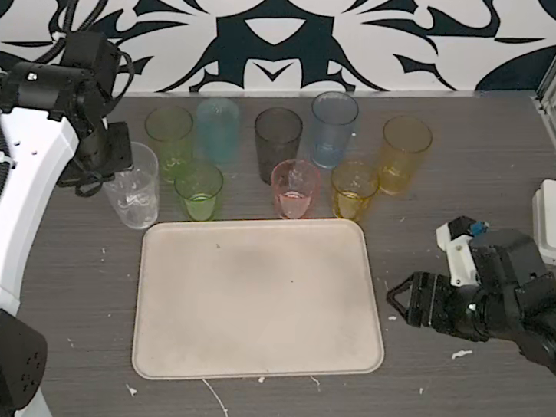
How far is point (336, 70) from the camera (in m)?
1.247
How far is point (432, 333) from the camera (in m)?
0.909
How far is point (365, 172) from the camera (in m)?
1.024
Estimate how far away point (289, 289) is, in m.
0.956
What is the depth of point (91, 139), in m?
0.636
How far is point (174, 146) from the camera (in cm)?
103.8
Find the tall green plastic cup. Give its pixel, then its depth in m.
(170, 129), 1.001 m
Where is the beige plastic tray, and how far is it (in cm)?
(254, 297), 94.1 cm
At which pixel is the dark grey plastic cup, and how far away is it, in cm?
(278, 130), 101.5 cm
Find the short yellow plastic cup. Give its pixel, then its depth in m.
(353, 183), 1.046 m
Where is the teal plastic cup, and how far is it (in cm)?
(217, 118), 110.5 cm
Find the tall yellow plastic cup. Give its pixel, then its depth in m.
(405, 139), 0.989 m
